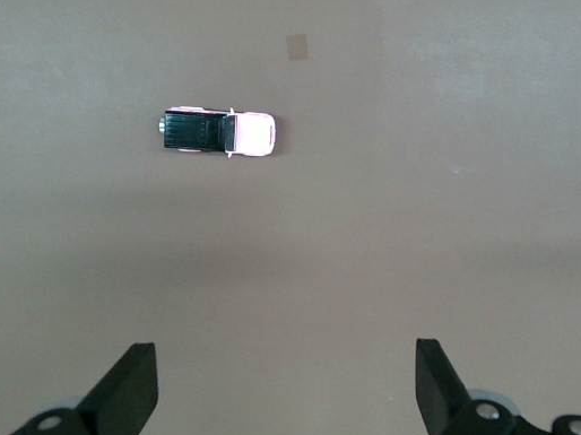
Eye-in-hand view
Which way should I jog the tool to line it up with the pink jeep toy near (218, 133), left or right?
left
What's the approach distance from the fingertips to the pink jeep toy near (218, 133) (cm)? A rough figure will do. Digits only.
34
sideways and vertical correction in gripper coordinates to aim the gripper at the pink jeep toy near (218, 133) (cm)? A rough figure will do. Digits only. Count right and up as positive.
[-10, 9]
